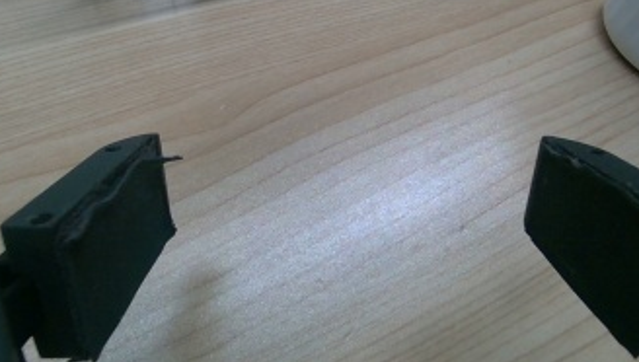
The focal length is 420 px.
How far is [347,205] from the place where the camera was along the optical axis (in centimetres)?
13.9

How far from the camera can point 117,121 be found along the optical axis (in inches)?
5.79

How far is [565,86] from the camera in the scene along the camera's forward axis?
17.3cm

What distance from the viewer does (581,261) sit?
84 millimetres

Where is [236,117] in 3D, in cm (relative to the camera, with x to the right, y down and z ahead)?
(-3.0, -2.3, 15.2)

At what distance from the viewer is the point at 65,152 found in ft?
0.46

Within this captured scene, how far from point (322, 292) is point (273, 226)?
2.5 centimetres

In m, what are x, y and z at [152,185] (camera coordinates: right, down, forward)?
(-0.034, 0.001, 0.086)

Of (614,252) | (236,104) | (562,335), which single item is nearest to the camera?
(614,252)

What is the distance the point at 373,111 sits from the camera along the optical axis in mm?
158

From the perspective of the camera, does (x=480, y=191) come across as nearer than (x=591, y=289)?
No

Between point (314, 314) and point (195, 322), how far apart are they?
33mm

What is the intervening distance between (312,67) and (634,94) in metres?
0.14

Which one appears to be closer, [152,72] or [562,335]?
[562,335]

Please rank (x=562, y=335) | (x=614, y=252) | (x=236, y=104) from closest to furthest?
(x=614, y=252), (x=562, y=335), (x=236, y=104)

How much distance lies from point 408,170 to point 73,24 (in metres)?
0.14

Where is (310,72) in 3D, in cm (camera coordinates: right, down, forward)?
(-0.3, -4.3, 16.5)

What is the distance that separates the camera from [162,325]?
11.7 cm

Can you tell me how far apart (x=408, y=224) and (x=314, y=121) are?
0.05m

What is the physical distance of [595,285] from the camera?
0.08 m

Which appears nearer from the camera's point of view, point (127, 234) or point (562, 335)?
point (127, 234)

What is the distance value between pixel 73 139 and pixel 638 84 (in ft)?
0.74

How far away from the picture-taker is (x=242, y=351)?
0.381 feet
